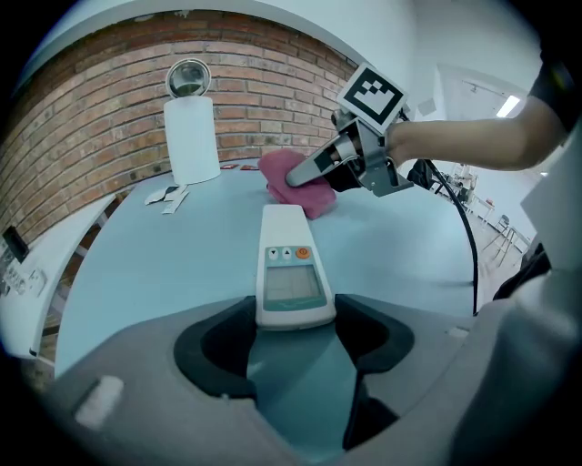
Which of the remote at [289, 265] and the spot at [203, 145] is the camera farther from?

the spot at [203, 145]

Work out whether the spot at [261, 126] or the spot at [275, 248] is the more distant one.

the spot at [261, 126]

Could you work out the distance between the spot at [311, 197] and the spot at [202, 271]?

roughly 0.172 m

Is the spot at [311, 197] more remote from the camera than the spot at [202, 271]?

yep

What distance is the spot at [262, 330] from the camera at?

roughly 0.083 m

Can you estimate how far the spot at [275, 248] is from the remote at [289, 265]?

roughly 0.021 m

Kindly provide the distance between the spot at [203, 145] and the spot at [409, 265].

roughly 0.464 m

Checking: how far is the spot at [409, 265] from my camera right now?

roughly 0.134 m

